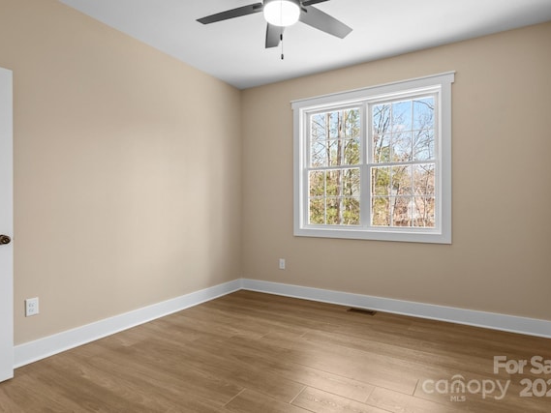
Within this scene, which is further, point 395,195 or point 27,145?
point 395,195

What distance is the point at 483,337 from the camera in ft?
9.56

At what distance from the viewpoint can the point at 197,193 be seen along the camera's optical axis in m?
4.08

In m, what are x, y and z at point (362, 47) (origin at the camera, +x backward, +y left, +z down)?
(-3.45, -0.88, -1.60)

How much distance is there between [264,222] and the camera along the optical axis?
457 cm

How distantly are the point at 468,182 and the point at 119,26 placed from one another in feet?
11.6

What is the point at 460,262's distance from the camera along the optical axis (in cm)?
329

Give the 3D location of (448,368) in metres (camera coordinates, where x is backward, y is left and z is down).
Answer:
(-2.36, -1.20, 1.12)

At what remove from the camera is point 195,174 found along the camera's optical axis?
4048mm

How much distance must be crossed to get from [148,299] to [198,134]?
1.92 m

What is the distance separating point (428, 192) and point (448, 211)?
31cm

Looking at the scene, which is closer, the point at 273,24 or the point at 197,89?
the point at 273,24

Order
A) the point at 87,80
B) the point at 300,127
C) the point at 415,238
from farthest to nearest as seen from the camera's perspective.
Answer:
1. the point at 300,127
2. the point at 415,238
3. the point at 87,80

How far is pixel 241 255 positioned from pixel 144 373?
249cm

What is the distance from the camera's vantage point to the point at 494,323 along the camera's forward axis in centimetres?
312

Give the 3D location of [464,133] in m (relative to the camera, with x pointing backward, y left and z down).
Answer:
(-3.27, -1.82, -0.70)

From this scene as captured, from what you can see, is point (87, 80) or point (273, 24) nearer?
point (273, 24)

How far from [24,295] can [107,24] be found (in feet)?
7.67

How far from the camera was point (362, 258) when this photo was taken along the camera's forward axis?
12.6 ft

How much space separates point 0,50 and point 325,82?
119 inches

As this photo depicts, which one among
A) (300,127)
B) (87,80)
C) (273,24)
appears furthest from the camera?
(300,127)

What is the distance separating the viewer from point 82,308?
2.91 m

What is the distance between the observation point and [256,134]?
4637mm
